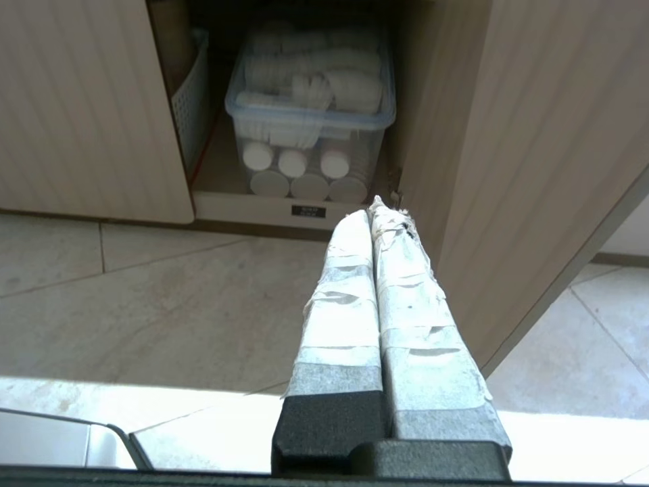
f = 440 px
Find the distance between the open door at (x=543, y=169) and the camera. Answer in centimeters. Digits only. 35.3
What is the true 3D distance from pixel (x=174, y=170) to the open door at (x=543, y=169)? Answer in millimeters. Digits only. 651
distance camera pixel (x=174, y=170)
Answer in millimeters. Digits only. 810
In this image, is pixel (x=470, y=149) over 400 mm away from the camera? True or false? True.
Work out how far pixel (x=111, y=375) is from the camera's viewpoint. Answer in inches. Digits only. 29.8
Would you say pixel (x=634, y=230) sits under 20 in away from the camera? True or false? False.
